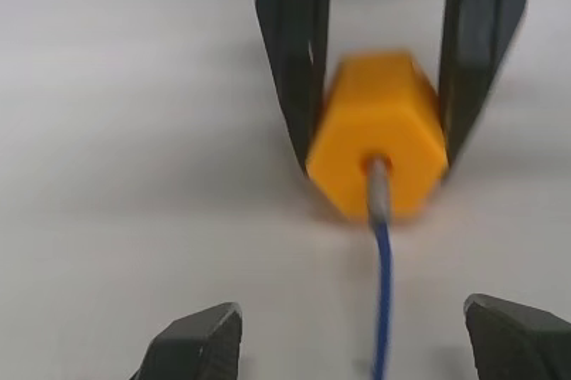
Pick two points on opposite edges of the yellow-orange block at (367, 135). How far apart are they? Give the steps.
Real span ≈ 2.8 cm
Edges: (316, 138), (442, 133)
Span in pixels = √((442 - 316)² + (138 - 133)²) = 126 px
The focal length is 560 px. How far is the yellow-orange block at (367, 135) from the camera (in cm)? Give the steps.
Depth = focal length × real span / span in pixels = 560 × 2.8 / 126 = 12.4 cm
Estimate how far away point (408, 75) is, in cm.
12.7
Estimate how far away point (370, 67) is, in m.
0.133
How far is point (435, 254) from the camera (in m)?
0.129
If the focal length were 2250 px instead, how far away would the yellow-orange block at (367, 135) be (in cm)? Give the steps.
Depth = focal length × real span / span in pixels = 2250 × 2.8 / 126 = 50.0 cm
